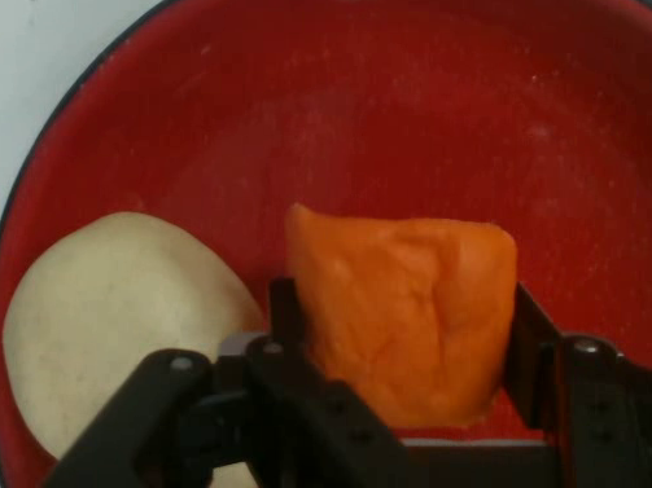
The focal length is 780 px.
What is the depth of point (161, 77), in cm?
25.3
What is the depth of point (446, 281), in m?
0.155
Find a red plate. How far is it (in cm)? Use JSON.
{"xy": [432, 75], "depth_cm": 25.8}
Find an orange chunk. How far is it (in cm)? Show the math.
Pixel: (406, 300)
Endpoints: (305, 313), (510, 332)
Size in pixels = √((510 - 305)² + (332 - 313)²) = 206 px
Physical size ≈ 4.1 cm
Distance from the camera = focal length · physical size / size in pixels = 780 · 4.1 / 206 = 15.5 cm
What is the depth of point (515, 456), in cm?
10.8
